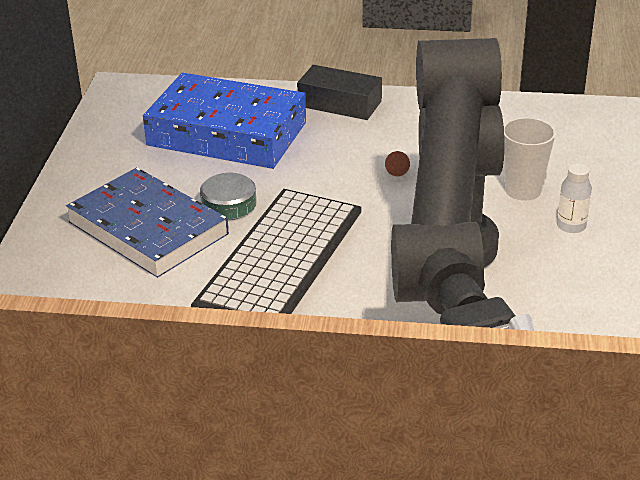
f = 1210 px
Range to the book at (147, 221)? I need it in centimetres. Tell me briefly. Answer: 177 cm.
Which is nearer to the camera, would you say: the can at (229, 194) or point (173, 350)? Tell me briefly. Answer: Closer: point (173, 350)
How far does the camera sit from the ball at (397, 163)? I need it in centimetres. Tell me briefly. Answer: Roughly 188 cm.
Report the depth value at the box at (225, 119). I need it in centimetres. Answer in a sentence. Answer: I'd estimate 194 cm.
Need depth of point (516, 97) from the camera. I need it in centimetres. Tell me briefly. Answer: Somewhere near 210 cm.
